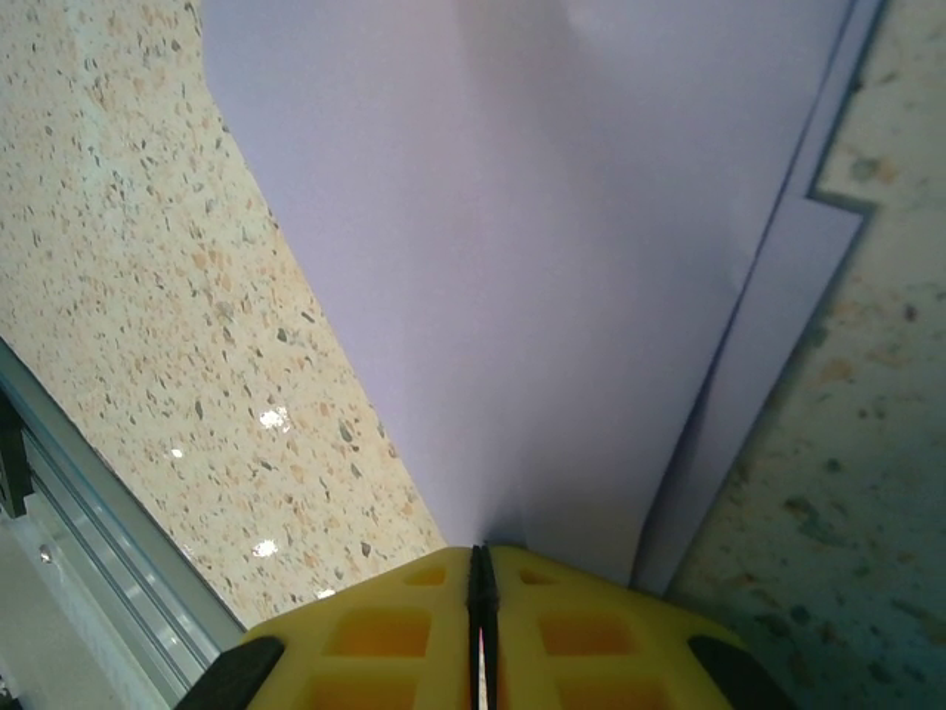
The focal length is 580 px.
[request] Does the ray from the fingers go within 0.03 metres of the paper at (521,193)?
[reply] no
